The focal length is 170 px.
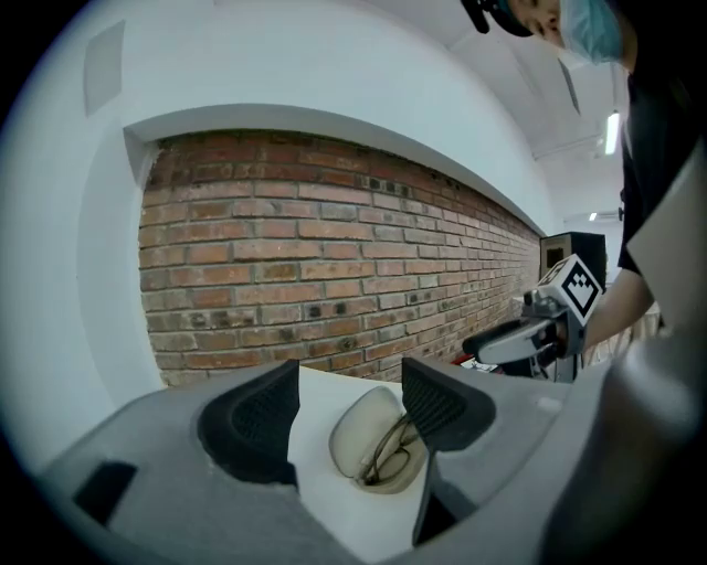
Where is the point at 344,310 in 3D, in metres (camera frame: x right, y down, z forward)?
(-0.031, 0.092, 0.504)

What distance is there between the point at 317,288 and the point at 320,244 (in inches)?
5.03

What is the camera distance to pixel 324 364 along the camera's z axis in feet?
1.595

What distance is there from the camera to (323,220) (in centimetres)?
47.2

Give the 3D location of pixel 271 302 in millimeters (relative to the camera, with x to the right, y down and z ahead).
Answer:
(-224, 60, 420)

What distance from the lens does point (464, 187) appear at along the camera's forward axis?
0.751 metres

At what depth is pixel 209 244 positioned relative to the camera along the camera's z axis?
349 millimetres

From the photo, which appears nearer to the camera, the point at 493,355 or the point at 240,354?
the point at 493,355

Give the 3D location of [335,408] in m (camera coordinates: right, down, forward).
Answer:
(-0.038, 0.256, 0.283)

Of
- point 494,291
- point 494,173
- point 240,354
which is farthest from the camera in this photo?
point 494,291

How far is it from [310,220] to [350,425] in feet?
1.612

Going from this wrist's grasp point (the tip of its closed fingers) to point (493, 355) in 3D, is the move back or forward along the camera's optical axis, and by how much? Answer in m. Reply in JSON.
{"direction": "forward", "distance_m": 0.038}

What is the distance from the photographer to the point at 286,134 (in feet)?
1.320

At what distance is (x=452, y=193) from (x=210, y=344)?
1.125 metres

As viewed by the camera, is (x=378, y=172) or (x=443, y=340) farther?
(x=443, y=340)

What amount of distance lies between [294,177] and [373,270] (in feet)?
1.245

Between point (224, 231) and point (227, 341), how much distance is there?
0.971 feet

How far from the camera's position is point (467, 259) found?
2.503 ft

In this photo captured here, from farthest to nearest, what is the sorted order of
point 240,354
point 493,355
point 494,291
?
point 494,291 → point 240,354 → point 493,355

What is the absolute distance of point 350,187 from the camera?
49.7 centimetres

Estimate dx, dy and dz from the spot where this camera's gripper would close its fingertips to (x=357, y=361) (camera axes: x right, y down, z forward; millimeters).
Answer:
(2, 221, 421)

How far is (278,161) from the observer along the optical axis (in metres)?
0.405

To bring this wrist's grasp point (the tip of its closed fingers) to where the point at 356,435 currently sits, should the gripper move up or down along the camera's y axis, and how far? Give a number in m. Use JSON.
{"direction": "down", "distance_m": 0.205}

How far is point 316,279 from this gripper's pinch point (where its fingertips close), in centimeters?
38.2

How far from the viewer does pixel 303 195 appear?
44.1cm

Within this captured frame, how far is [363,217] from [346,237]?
0.094 meters

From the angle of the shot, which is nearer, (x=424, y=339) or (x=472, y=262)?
(x=424, y=339)
